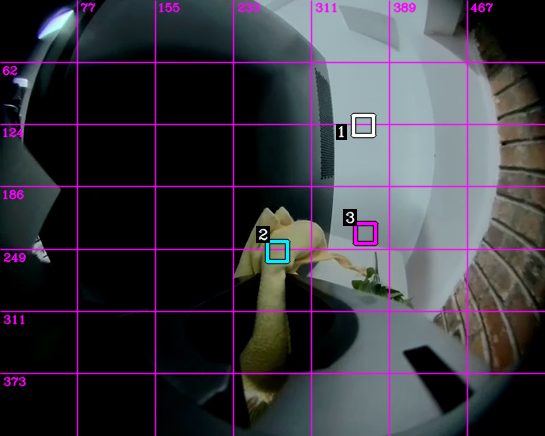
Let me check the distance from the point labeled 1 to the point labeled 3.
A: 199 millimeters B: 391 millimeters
B: 391 millimeters
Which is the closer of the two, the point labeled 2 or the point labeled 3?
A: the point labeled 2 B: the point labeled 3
A: the point labeled 2
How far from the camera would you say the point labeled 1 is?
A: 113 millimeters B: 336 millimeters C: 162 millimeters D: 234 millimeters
B: 336 millimeters
